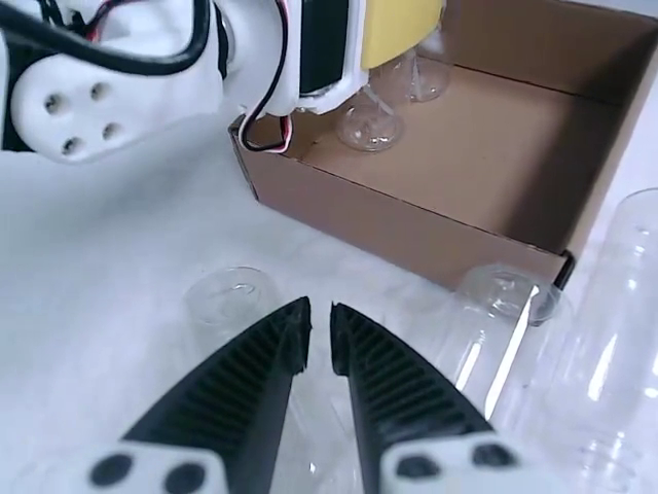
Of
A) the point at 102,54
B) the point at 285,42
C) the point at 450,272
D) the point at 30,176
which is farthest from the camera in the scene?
the point at 30,176

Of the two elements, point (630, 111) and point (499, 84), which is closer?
point (630, 111)

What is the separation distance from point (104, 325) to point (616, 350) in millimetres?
225

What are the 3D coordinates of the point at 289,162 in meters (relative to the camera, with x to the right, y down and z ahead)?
(-0.021, -0.036, 0.194)

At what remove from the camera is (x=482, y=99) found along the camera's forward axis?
0.906ft

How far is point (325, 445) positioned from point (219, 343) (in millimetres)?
65

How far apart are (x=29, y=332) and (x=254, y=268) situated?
109 mm

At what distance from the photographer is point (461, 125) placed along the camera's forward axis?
0.267 metres

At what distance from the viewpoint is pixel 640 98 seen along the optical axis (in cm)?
19.3

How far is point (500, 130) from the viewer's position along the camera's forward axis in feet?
0.859

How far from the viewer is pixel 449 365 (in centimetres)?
19.3

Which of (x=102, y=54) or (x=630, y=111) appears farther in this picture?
(x=630, y=111)

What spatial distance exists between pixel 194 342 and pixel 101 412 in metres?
0.046

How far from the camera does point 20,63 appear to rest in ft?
0.321

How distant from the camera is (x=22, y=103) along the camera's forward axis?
0.332ft

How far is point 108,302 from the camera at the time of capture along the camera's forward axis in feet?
0.738

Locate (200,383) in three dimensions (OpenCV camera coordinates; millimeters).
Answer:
(-28, 28, 96)
